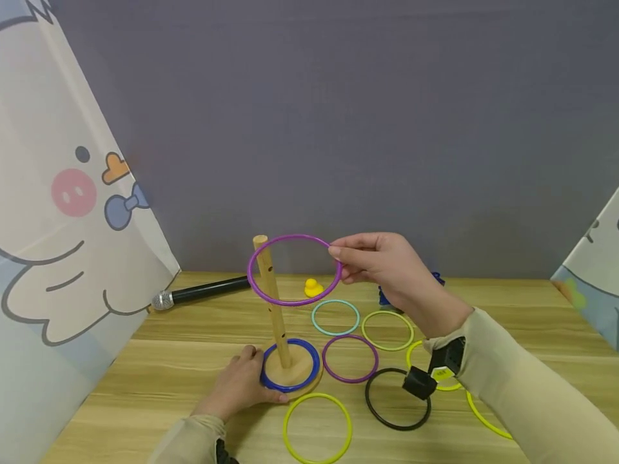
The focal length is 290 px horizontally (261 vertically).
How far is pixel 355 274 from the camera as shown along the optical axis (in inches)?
14.01

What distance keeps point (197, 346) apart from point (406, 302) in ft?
1.621

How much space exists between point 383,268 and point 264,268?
0.565 feet

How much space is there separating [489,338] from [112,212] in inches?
25.37

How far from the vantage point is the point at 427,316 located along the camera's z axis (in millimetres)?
292

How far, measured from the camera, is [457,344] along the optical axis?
0.275 m

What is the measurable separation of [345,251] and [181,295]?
549 mm

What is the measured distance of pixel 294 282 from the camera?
0.795 m

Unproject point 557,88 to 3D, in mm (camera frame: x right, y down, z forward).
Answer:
(1257, -806, 1440)

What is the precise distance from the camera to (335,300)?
2.344 feet

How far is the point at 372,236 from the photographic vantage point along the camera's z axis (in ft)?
1.161

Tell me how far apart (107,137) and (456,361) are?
676 mm

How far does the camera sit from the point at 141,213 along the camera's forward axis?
66.8 cm

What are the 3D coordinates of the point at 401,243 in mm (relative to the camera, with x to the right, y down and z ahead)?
(105, 15, 329)

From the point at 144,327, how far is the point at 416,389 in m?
0.614

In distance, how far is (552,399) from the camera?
0.851ft

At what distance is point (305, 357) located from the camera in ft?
1.863

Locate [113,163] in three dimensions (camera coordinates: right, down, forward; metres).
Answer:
(-0.380, -0.147, 0.573)
